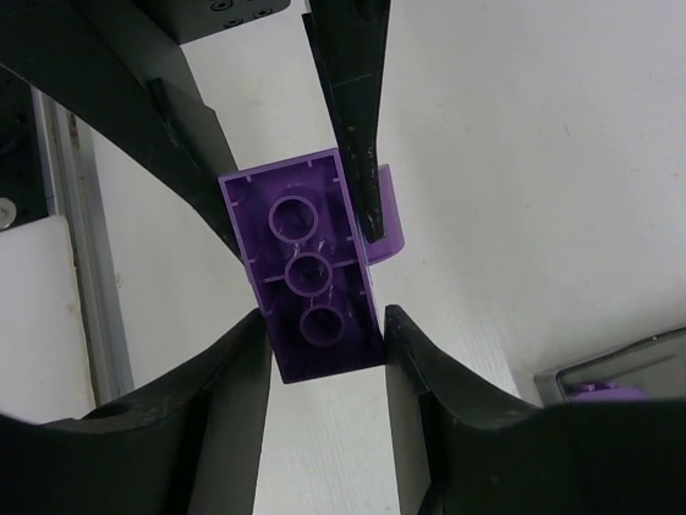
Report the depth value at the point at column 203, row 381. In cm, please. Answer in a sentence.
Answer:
The camera sees the point at column 203, row 381 at a depth of 9 cm.
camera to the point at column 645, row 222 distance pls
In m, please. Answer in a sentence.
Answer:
The range from the camera to the point at column 645, row 222 is 0.40 m.
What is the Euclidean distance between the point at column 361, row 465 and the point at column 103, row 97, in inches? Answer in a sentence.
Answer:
distance from the point at column 361, row 465 to the point at column 103, row 97 is roughly 13 in
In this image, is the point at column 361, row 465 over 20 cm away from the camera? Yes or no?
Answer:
yes
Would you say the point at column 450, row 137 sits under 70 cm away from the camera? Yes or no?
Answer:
yes
